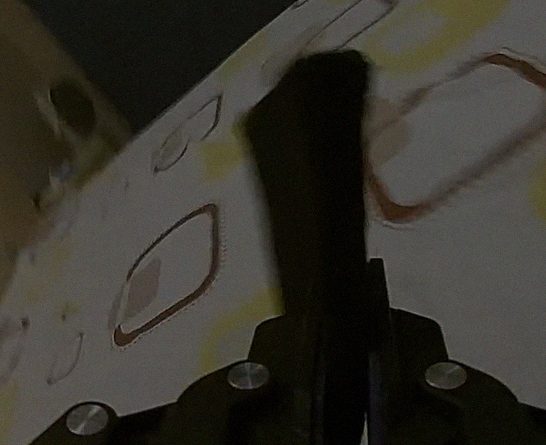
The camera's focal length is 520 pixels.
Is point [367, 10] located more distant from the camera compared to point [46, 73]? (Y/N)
N
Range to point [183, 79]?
9.8 feet
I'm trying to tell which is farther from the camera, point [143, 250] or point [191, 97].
Point [191, 97]
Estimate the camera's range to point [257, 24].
9.2 feet
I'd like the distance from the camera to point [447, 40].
2.1 feet
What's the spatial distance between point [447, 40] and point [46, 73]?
10.0 feet
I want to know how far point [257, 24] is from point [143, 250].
7.2 feet
